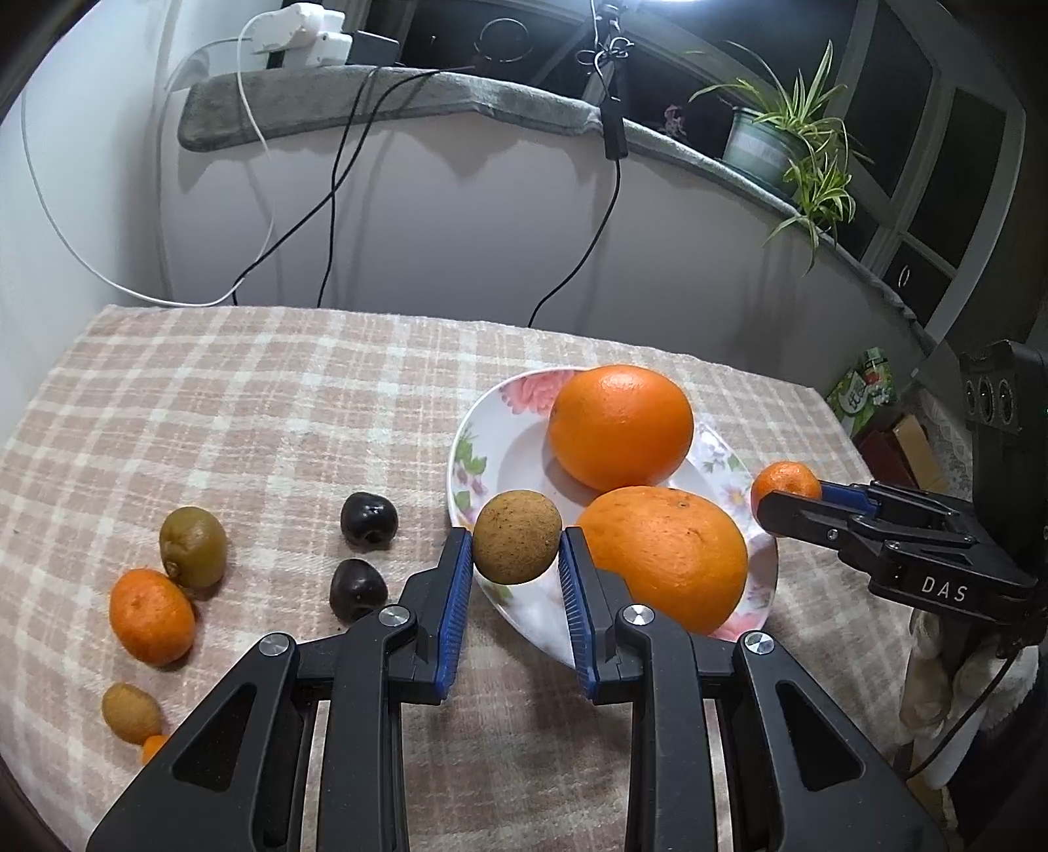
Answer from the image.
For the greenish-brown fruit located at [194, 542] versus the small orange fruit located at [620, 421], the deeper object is the small orange fruit.
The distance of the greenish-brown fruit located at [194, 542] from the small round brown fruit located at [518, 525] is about 13 centimeters.
